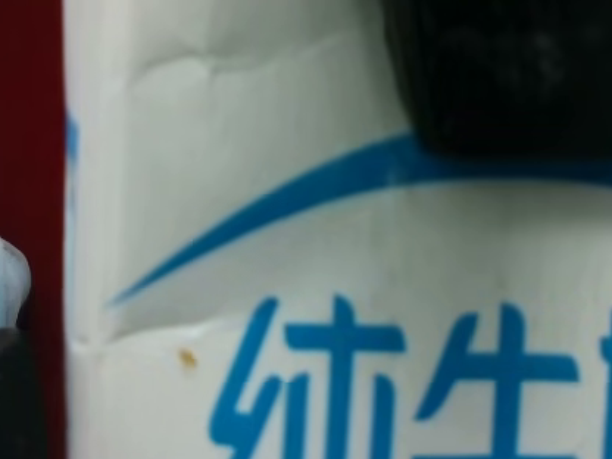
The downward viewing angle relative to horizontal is 65°.
